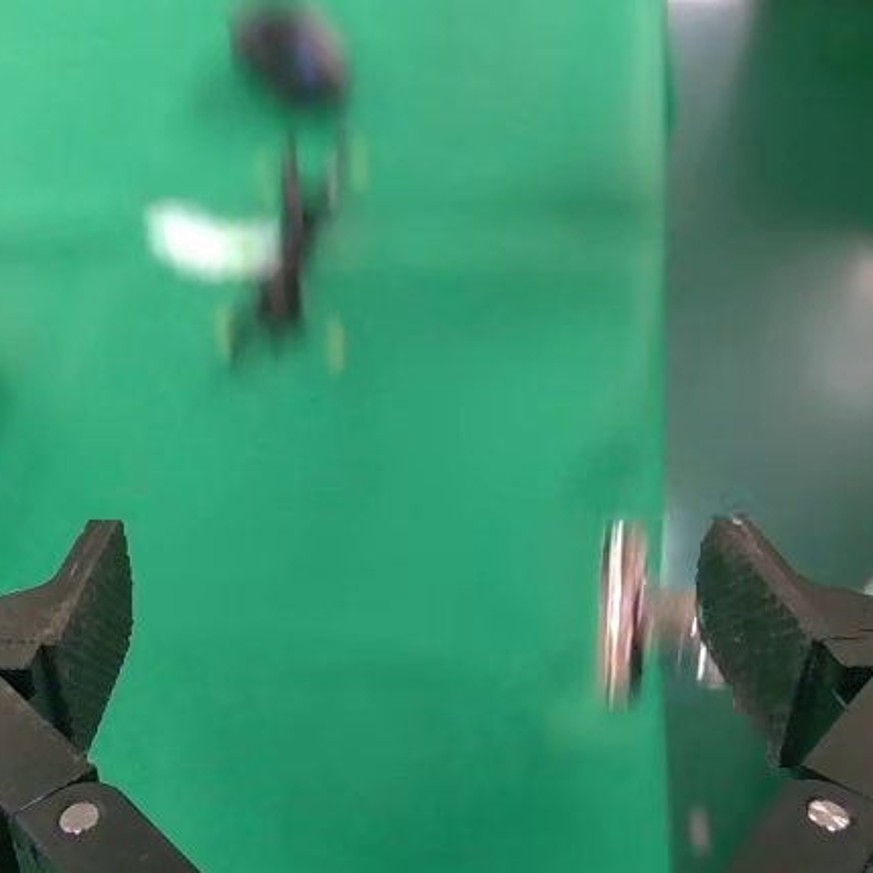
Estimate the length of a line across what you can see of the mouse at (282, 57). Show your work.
Actual span ≈ 7.6 cm
Edge pixels: (236, 57), (346, 57)
Span in pixels = 346 - 236 = 110 px
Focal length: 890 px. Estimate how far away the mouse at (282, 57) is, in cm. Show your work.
Depth = focal length * actual span / span in pixels = 890 * 7.6 / 110 = 61.5 cm
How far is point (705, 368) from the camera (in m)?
0.476
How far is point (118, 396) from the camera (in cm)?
49.4
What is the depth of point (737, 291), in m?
0.503
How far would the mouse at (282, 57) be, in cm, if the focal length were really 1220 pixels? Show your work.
Depth = focal length * actual span / span in pixels = 1220 * 7.6 / 110 = 84.3 cm
